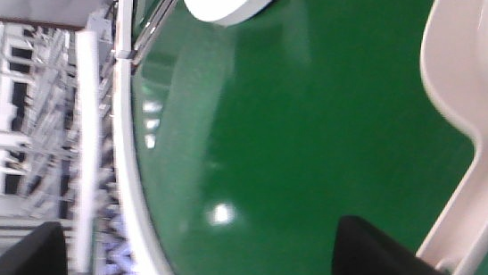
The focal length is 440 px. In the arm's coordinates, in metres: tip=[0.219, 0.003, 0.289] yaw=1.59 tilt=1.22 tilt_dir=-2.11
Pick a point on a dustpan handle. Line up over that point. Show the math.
Dustpan handle: at (472, 237)
Going straight down, the gripper lands: right of the image
Error right in the image: about -0.064 m
Error up in the image: about -0.007 m
Image right, in the arm's axes = (cos(yaw), sin(yaw)) = (cos(1.59), sin(1.59)) = (-0.019, 1.000)
Image up, in the arm's axes = (-sin(yaw), cos(yaw)) = (-1.000, -0.019)
Move = error right * image right + error up * image up = -0.064 * (-0.019, 1.000) + (-0.007) * (-1.000, -0.019) = (0.008, -0.064) m
Goal = tip + move = (0.219, 0.003) + (0.008, -0.064) = (0.227, -0.061) m
Length of the move = sqrt(0.008^2 + (-0.064)^2) = 0.064 m
Lined up already (within 0.02 m)? 0.064 >= 0.02, so no
